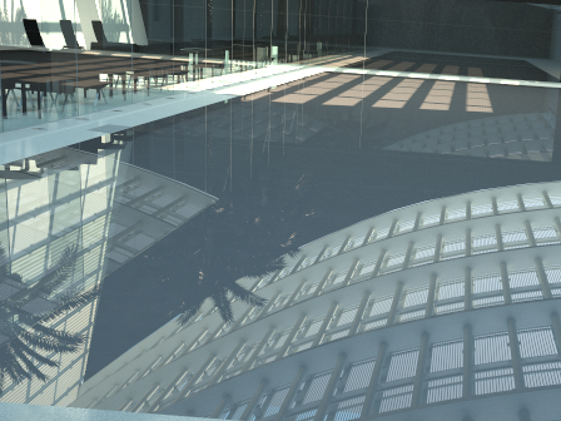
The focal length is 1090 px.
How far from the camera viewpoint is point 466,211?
10776mm

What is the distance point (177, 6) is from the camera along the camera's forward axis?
914 inches

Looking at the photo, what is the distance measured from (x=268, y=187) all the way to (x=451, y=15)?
29.5 m

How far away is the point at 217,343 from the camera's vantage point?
19.5 ft

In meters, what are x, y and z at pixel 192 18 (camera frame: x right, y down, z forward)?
(-1.79, -3.96, 24.45)

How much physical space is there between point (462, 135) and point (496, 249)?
9847 millimetres

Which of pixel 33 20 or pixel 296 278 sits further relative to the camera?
pixel 33 20

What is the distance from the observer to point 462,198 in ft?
38.0

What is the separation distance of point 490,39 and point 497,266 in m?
32.6

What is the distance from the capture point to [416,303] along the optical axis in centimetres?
699

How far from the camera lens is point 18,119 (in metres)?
15.4

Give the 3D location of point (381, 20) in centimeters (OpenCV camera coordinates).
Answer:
(364, -663, 4026)

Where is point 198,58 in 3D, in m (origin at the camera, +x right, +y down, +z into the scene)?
(-1.73, -3.23, 25.14)

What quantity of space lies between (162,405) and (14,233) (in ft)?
13.3

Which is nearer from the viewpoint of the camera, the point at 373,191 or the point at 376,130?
the point at 373,191

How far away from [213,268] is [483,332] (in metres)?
2.20

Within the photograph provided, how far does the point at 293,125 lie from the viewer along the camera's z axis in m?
18.6

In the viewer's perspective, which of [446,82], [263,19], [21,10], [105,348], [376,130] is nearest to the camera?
[105,348]

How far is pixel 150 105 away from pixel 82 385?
1534 cm

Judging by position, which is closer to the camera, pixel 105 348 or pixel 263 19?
pixel 105 348

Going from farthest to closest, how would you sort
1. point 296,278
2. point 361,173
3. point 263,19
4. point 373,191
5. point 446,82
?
point 446,82, point 263,19, point 361,173, point 373,191, point 296,278

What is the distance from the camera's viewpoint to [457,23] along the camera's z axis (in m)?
39.8

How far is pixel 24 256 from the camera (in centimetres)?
792
